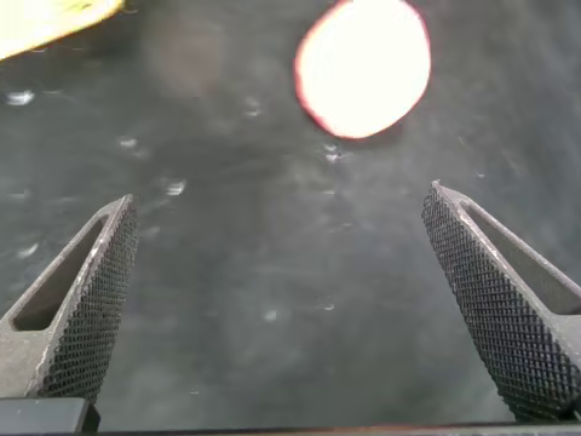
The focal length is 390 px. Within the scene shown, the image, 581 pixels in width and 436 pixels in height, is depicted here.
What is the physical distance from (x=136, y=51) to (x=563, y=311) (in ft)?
0.737

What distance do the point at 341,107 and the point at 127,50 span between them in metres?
0.126

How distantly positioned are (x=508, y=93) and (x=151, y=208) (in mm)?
295

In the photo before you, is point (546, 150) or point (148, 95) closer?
point (148, 95)

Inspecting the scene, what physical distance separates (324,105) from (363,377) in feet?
0.520

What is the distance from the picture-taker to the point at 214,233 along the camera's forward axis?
0.214 meters

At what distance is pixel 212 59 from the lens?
0.233 m

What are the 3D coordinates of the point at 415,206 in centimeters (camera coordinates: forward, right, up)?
(27.3, 8.3, 0.8)

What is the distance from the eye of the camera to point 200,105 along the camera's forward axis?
224mm

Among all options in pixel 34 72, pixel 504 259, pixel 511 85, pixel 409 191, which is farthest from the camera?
pixel 511 85

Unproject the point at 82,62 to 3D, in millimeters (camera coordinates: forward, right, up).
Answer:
(201, -113, 85)

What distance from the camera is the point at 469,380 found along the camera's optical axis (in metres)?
0.264

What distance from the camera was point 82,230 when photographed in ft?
0.324

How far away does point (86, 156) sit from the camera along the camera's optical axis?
0.194 meters

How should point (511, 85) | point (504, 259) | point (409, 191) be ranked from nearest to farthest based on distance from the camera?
point (504, 259) < point (409, 191) < point (511, 85)

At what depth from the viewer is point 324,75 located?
0.218 meters

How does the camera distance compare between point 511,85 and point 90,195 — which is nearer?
point 90,195

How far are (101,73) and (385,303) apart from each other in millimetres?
214

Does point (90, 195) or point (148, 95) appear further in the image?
point (148, 95)

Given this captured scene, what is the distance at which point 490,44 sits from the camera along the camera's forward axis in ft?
1.093

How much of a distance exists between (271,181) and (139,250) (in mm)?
86

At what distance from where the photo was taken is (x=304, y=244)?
0.770 feet

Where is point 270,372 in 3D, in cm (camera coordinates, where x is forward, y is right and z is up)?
(21.2, -1.1, -8.4)
